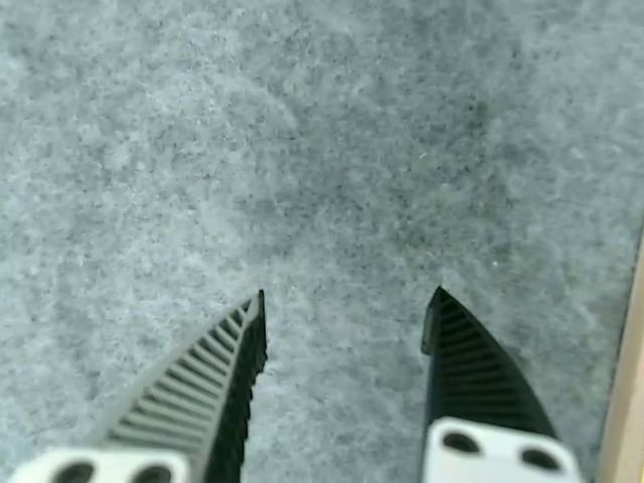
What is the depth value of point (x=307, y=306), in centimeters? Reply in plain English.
Close to 15.4 centimeters.
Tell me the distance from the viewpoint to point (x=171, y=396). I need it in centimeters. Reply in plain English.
8.7 centimeters, roughly.
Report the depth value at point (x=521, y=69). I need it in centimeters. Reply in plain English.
Approximately 14.3 centimeters.
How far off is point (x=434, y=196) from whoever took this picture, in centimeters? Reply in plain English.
Its depth is about 14.8 centimeters.
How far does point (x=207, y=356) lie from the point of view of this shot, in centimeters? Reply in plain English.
Approximately 9.8 centimeters.
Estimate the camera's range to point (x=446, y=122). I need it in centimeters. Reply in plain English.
About 14.4 centimeters from the camera.
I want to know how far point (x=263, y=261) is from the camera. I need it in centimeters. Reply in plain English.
About 15.0 centimeters.
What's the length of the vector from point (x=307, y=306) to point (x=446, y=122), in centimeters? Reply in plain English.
They're about 7.5 centimeters apart.
